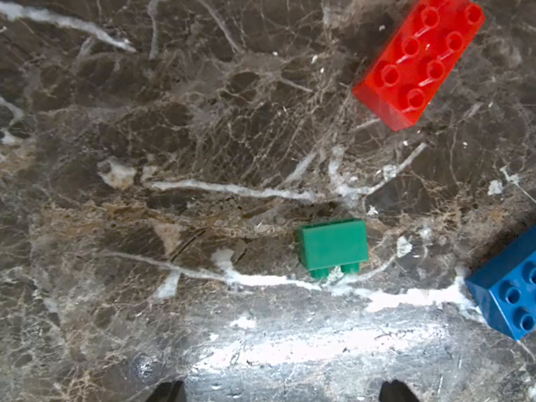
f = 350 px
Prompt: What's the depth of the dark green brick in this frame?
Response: Its depth is about 16.7 cm.

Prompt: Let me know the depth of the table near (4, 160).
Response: About 15.6 cm from the camera.

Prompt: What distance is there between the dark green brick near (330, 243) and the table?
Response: Roughly 15.3 cm in a straight line.

